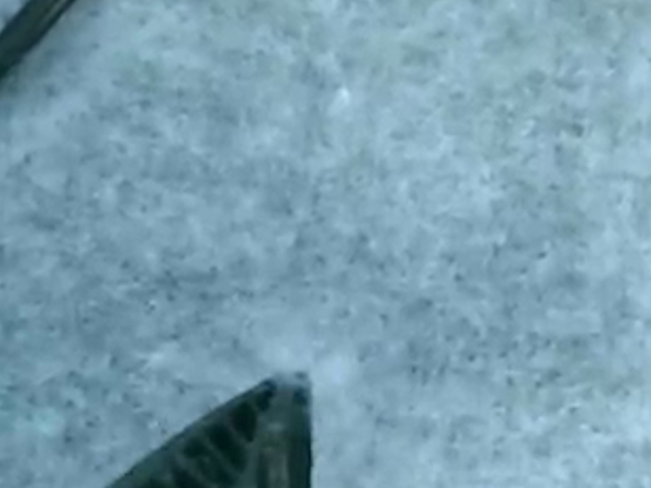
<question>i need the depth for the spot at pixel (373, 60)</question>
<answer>Around 0.136 meters.</answer>
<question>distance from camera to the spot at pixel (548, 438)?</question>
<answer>Around 0.137 meters.</answer>
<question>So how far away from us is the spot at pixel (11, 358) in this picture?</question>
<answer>Around 0.136 meters.</answer>
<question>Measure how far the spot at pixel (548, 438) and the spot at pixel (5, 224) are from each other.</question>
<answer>Around 0.083 meters.</answer>
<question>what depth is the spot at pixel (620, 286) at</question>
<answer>Around 0.137 meters.</answer>
